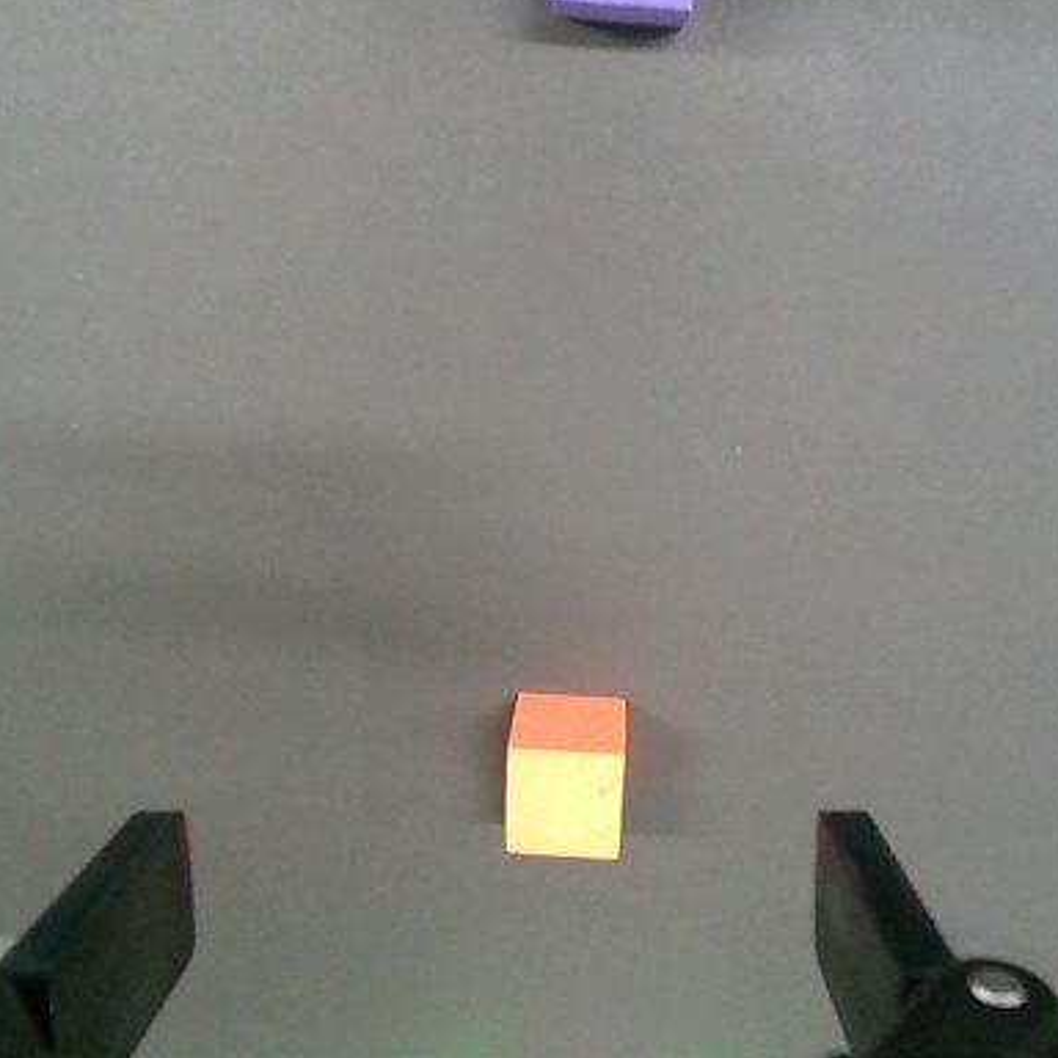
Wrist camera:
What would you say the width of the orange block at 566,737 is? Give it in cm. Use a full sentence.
The estimated width of the orange block at 566,737 is 5.8 centimetres.

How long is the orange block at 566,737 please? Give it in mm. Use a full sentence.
The physical length of the orange block at 566,737 comes to roughly 84 millimetres.

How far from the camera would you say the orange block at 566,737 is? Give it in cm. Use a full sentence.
The orange block at 566,737 appears at a camera distance of 56.2 centimetres.

